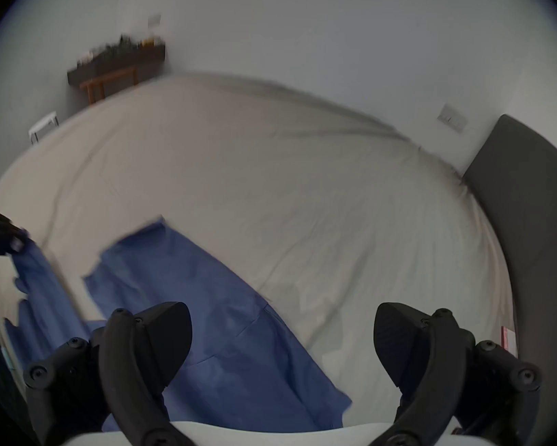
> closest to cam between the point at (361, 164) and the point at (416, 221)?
The point at (416, 221) is closest.
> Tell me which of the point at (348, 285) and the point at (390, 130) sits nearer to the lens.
The point at (348, 285), it seems.
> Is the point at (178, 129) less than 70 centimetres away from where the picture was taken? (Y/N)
Y
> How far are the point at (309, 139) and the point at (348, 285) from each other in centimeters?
Around 42.2 centimetres.
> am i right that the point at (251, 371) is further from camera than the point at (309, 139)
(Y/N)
N
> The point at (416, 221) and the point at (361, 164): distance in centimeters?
Close to 21.5 centimetres.
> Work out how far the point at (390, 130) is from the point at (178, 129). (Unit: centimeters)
My estimate is 95.6 centimetres.
